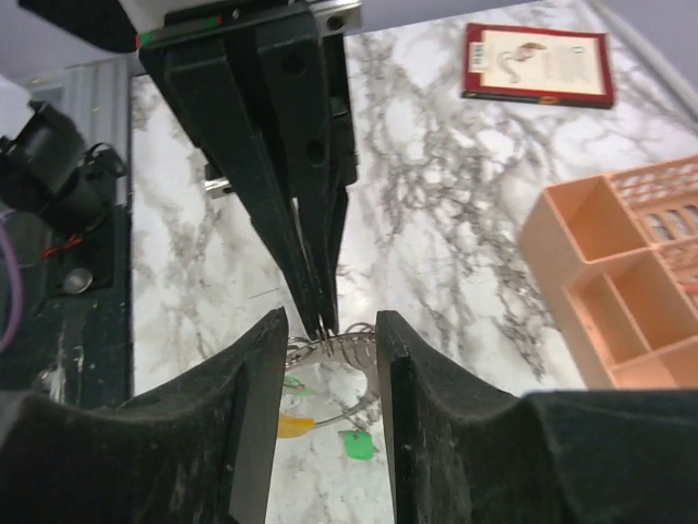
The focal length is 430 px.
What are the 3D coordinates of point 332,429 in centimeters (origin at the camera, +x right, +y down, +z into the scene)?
(-1.7, 14.9, 38.6)

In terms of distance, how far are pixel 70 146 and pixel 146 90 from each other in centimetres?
23.9

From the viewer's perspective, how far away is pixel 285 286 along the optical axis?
0.46 meters

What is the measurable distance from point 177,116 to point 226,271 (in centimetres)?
31.7

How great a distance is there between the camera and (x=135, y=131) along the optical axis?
572 mm

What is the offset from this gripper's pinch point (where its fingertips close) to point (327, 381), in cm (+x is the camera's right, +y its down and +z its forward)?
(-1.5, 9.3, 25.7)

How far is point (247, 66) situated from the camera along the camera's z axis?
14.9cm

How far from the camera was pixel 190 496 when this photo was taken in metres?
0.06

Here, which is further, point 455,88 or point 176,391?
point 455,88

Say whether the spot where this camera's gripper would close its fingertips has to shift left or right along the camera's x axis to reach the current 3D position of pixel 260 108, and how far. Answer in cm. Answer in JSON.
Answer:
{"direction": "left", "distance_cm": 2.7}

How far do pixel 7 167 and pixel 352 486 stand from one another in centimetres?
40.8

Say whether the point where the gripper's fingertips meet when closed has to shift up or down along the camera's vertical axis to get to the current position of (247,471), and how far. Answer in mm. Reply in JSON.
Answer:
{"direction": "down", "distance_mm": 24}

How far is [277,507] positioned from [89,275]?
311 mm

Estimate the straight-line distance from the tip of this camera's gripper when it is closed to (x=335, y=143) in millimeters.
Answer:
89

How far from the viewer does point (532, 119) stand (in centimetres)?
55.4

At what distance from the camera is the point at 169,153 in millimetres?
551

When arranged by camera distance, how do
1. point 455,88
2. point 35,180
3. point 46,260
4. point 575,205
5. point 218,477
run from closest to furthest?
point 218,477 → point 35,180 → point 575,205 → point 46,260 → point 455,88

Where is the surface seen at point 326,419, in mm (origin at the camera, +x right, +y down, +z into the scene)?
(-22, 142, 391)

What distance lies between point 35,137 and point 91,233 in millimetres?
133

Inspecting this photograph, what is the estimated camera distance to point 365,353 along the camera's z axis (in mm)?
203

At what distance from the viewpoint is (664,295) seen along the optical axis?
1.165ft

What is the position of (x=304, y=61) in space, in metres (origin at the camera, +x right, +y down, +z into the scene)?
(-0.015, -0.067, 0.142)

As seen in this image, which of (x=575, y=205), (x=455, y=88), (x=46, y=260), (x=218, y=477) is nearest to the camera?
(x=218, y=477)

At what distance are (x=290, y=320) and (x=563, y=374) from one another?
0.878 ft

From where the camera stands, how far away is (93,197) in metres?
0.47

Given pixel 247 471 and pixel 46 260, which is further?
pixel 46 260
